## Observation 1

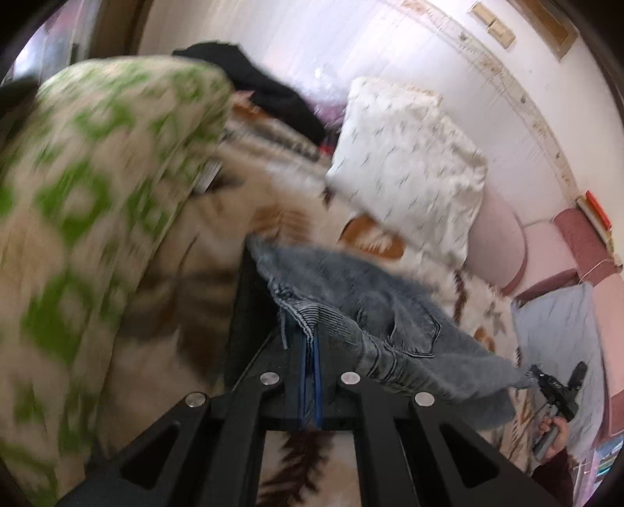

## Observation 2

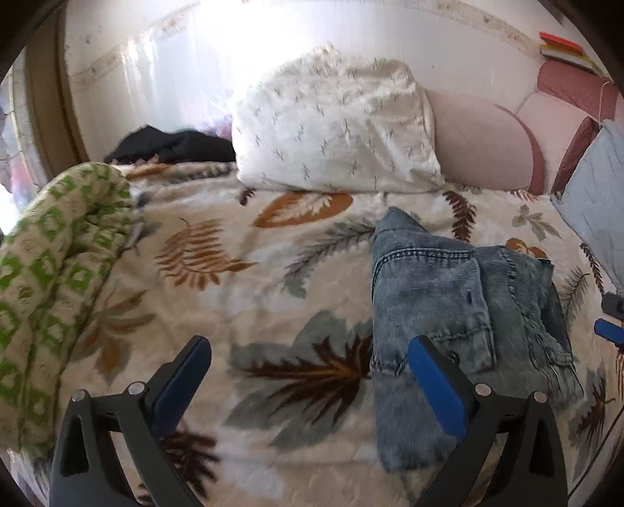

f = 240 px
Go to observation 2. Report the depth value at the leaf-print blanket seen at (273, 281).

0.262 metres

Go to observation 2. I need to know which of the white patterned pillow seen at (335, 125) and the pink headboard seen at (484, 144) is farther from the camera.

the pink headboard

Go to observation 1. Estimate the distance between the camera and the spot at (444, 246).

0.465 metres

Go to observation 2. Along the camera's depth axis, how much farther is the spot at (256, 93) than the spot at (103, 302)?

0.128 metres

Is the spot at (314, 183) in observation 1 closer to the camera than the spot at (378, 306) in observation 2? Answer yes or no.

no

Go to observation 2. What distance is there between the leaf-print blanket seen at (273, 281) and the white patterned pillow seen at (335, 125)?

0.269 metres

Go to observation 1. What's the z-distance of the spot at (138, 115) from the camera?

0.099 metres

